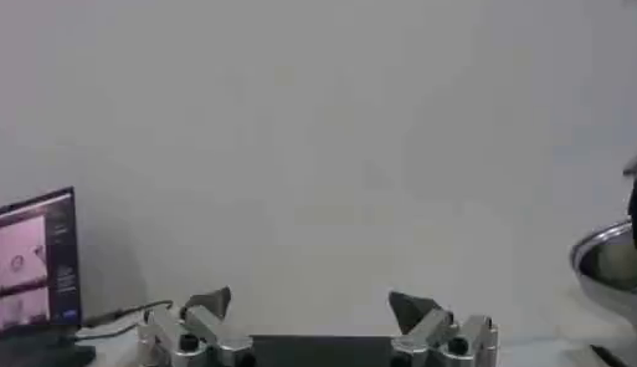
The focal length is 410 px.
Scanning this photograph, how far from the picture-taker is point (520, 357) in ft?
2.107

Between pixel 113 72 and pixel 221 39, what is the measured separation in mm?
236

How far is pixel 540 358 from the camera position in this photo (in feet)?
2.055

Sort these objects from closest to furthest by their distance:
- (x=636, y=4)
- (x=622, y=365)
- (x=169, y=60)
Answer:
(x=622, y=365)
(x=636, y=4)
(x=169, y=60)

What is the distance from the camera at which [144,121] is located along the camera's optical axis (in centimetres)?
77.9

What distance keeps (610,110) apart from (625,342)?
429 mm

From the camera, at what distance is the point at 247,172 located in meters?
0.749

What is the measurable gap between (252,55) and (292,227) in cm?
31.4

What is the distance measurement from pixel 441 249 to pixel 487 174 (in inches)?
5.57

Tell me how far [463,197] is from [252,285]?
0.409 meters

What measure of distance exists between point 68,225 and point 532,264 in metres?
0.784

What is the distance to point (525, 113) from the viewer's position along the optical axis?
649 millimetres

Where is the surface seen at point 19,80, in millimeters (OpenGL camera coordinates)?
(-631, 218, -824)

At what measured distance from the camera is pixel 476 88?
0.659 m

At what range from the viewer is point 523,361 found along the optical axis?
63.0 centimetres

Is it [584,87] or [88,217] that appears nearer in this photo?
[584,87]

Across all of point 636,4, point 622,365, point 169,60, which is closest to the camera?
point 622,365

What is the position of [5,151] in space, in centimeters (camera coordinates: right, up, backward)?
(-67.9, 7.0, -84.1)

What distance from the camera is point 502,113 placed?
2.152 ft

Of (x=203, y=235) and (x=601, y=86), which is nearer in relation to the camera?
(x=601, y=86)

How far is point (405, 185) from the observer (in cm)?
69.8

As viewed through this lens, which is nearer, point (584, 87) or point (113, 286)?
point (584, 87)

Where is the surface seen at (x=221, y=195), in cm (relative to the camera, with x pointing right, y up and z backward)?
(-18.3, -2.4, -76.3)
